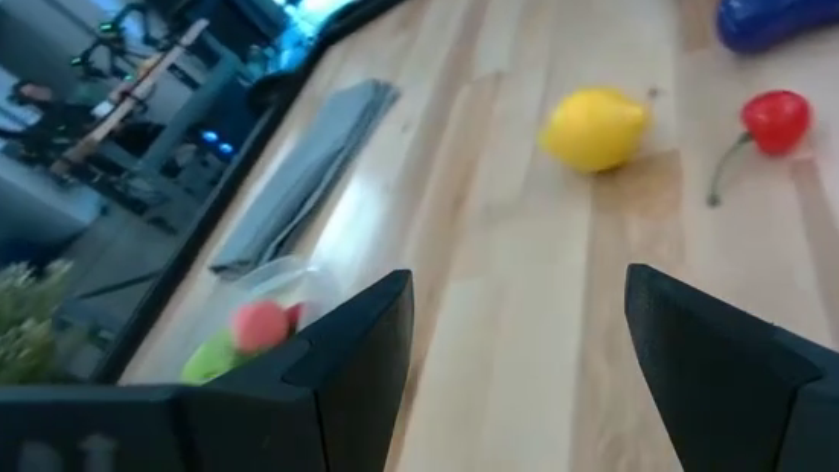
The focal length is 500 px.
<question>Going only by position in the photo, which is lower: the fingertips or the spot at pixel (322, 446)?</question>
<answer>In the photo, the spot at pixel (322, 446) appears lower than the fingertips.</answer>
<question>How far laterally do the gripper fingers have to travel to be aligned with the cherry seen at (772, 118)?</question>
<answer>11.7cm to the right, roughly.</answer>
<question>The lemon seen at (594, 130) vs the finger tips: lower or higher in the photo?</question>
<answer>The lemon seen at (594, 130) is higher in the photo.</answer>
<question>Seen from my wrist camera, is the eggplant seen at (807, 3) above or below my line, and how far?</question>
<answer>Offset is 6.5cm up.</answer>
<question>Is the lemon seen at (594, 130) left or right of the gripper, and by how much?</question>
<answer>It comes to 5.2cm to the right.</answer>
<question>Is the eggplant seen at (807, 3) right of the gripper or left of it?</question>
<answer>Looks like right.</answer>
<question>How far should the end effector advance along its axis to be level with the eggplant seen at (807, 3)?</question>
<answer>Close to 15.4cm.</answer>
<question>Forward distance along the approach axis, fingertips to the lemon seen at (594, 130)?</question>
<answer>Roughly 15.1cm.</answer>
